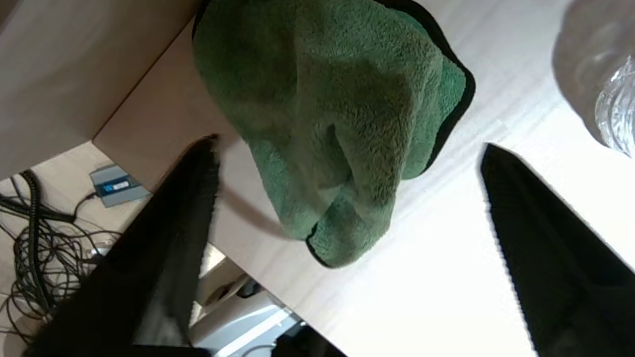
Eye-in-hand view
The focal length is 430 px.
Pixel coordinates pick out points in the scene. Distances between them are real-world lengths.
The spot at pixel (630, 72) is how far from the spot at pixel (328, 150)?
19 cm.
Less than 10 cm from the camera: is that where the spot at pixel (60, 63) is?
No.
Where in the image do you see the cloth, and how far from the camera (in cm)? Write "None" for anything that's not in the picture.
(331, 98), 18 cm
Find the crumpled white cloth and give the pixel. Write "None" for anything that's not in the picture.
None
